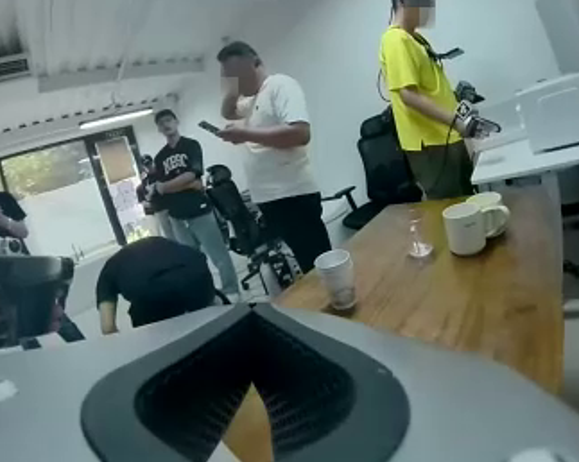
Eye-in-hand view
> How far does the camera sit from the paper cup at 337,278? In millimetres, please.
Roughly 555 mm from the viewpoint.
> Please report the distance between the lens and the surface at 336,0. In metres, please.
The surface at 336,0 sits about 1.91 m away.
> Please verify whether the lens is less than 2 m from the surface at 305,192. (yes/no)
Yes.
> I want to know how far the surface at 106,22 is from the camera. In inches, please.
The surface at 106,22 sits about 69 in away.
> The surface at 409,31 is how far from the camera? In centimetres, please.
Approximately 104 cm.
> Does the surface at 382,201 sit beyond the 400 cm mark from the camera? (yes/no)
No.
